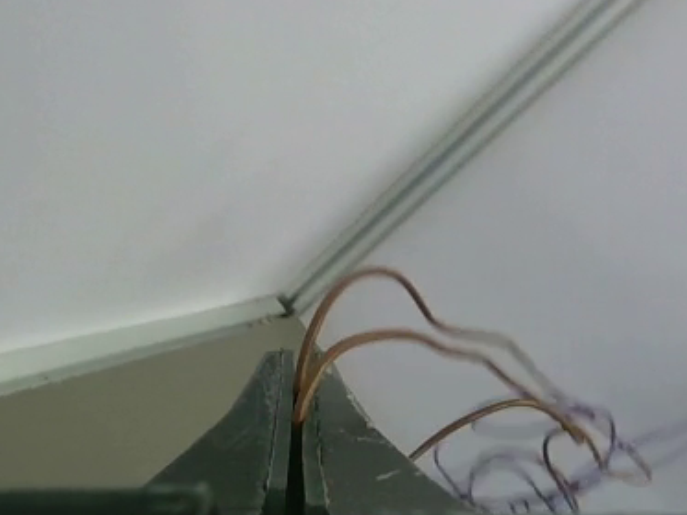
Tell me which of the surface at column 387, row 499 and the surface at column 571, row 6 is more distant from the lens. the surface at column 571, row 6
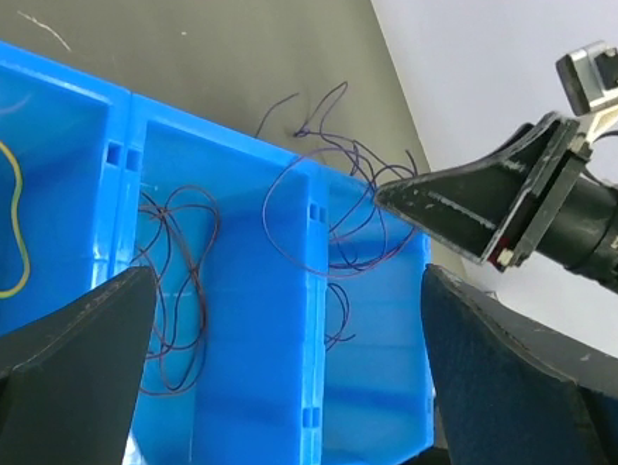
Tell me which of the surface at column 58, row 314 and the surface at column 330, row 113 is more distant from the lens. the surface at column 330, row 113
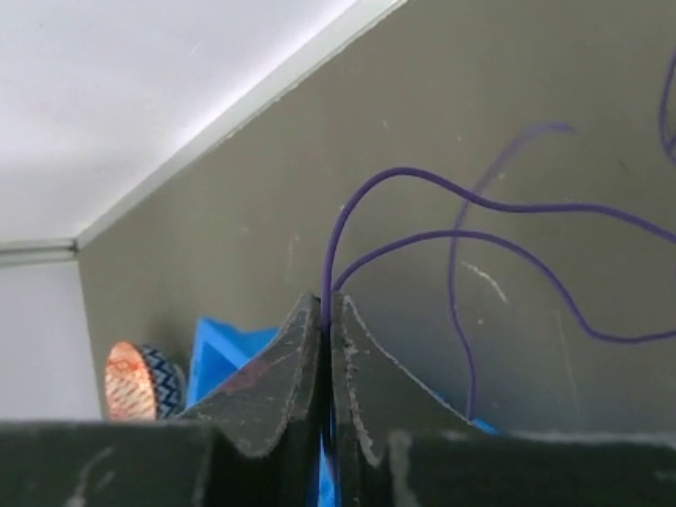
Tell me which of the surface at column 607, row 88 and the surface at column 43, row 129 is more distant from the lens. the surface at column 43, row 129
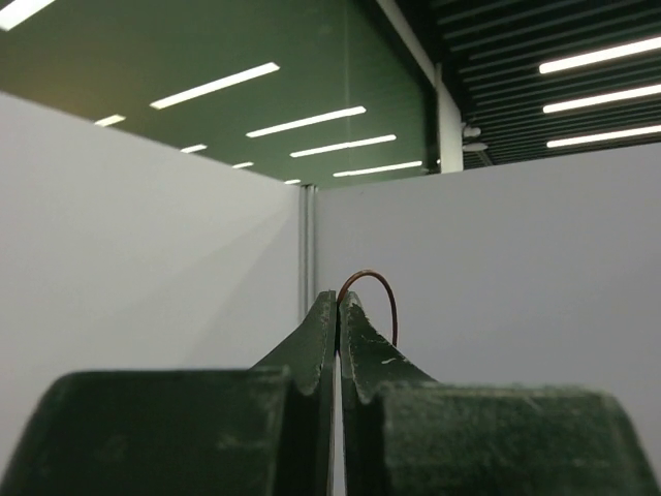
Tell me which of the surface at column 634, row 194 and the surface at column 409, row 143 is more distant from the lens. the surface at column 409, row 143
